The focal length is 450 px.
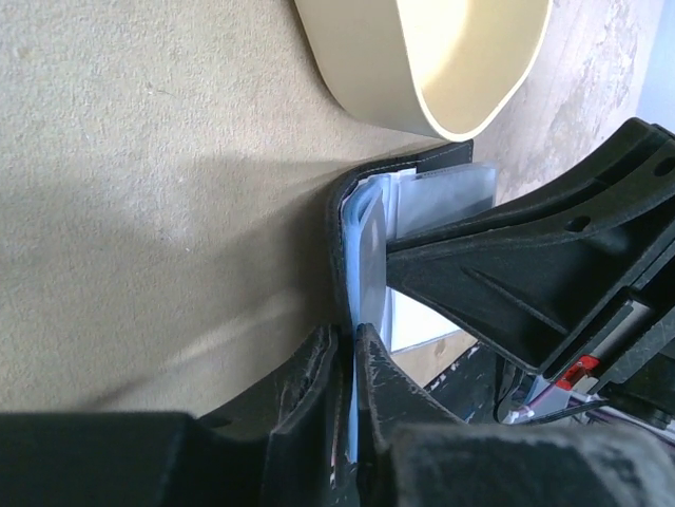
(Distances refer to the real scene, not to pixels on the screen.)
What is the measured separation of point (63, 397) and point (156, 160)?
2.62 inches

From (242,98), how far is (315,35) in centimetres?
2.9

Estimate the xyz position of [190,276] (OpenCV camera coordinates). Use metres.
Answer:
(-0.044, 0.007, 0.140)

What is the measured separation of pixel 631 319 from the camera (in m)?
0.156

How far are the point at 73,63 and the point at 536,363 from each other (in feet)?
0.593

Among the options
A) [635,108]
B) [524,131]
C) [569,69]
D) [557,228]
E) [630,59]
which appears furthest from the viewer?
[635,108]

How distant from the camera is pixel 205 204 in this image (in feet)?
0.449

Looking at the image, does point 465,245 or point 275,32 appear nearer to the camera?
point 275,32

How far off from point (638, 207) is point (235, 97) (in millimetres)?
133

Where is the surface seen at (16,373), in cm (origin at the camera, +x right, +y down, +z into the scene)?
(-7.6, 2.8, 11.2)

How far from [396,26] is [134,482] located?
11.3 centimetres

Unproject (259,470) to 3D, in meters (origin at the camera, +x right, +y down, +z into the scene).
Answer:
(-0.008, 0.022, 0.046)

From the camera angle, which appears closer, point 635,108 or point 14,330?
point 14,330

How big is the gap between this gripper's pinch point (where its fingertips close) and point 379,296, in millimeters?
36

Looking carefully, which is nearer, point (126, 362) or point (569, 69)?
point (126, 362)

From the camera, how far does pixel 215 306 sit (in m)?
0.150

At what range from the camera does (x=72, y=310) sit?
0.118 meters

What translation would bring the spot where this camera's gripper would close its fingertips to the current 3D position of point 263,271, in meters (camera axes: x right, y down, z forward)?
(-0.029, -0.020, 0.013)

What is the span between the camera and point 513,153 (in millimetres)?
294

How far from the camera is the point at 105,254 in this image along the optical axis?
0.393 feet

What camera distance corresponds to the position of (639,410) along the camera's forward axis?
1.130 ft

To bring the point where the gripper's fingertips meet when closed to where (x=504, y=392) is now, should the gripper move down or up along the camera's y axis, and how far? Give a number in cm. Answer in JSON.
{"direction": "down", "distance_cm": 9.7}

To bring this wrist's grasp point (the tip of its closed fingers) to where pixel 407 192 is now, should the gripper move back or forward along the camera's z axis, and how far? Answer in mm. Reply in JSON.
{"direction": "forward", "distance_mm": 46}

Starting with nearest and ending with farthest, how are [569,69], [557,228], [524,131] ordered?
1. [557,228]
2. [524,131]
3. [569,69]

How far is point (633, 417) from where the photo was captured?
352 mm

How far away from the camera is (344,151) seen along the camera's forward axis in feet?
0.570

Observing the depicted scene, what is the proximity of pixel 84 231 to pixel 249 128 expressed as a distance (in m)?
0.054
